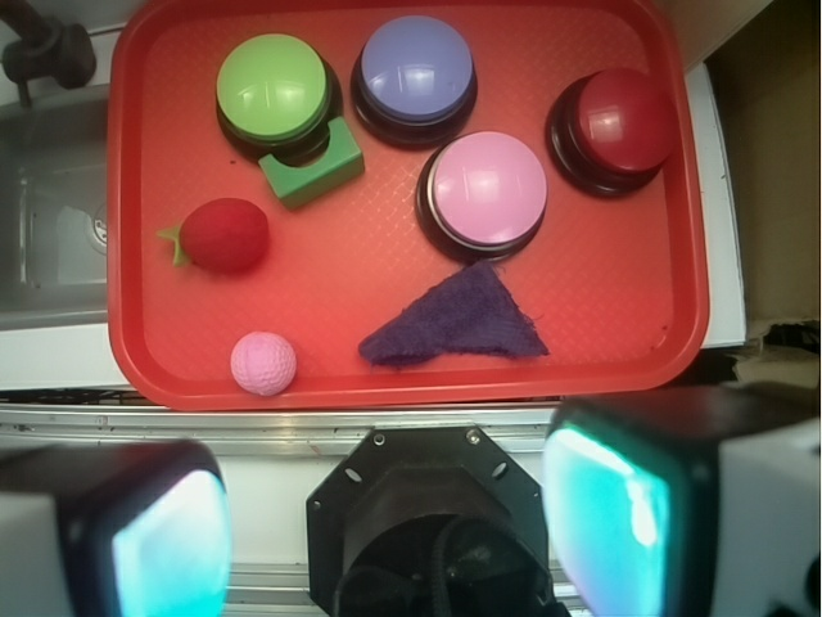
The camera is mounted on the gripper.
> To help someone find the green button at (272, 84), should I tell them to look left of the pink button at (487, 192) in the image?
yes
> Drawing a vertical divider line midway between the pink button at (487, 192) and the pink ball, which side of it is the pink button at (487, 192) on, right or left?
right
